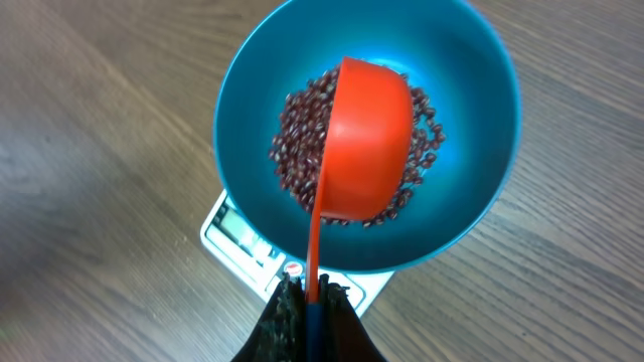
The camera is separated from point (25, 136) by 37.9 centimeters.
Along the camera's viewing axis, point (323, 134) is 23.2 centimeters out.
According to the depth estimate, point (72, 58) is 37.4 centimeters from the camera.
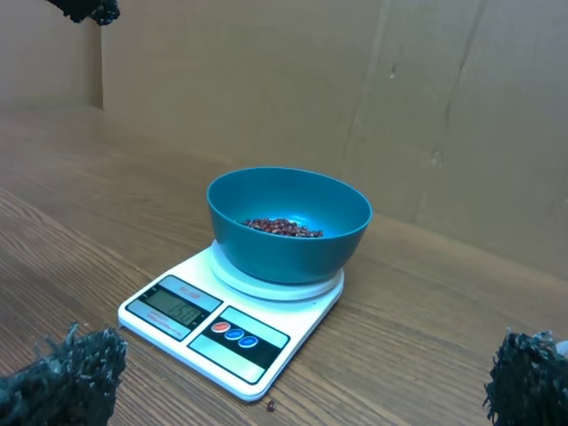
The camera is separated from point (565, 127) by 47.5 centimeters.
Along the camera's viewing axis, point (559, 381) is 7.0 centimeters out.
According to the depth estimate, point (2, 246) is 43.1 centimeters from the camera.
